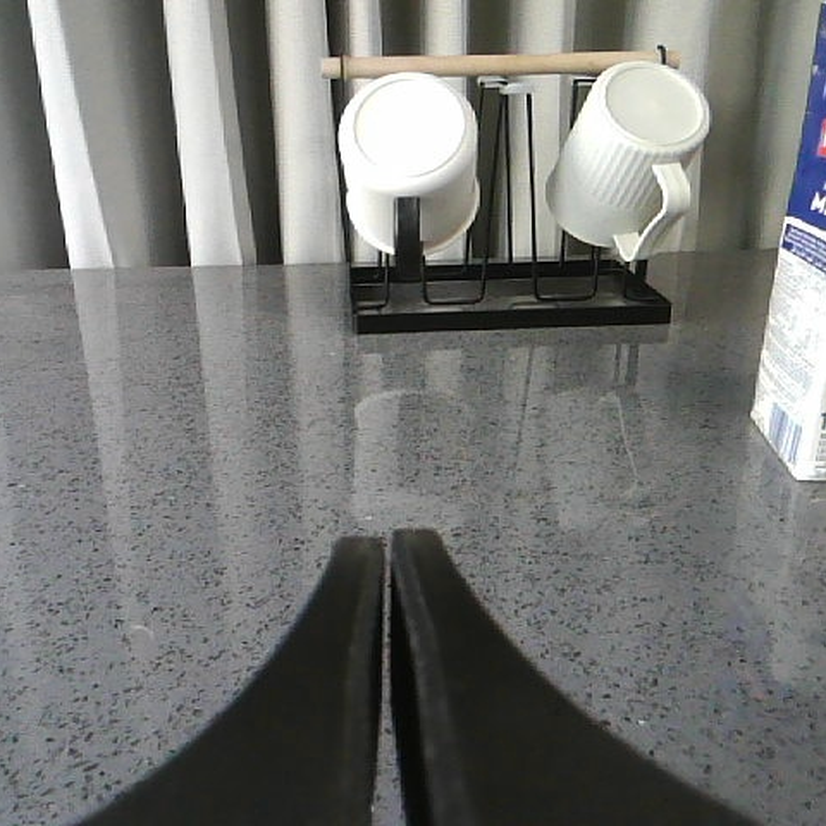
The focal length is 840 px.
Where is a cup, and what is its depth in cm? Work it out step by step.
Location: (618, 184)
Opposite edges: (574, 127), (689, 185)
Apparent size = √((689 − 574)² + (185 − 127)²) = 129 px
Real size ≈ 8.4 cm
Depth = focal length × real size / apparent size = 840 × 8.4 / 129 = 54.7 cm
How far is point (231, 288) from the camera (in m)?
0.691
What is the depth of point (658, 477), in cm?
39.0
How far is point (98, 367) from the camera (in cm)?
53.3
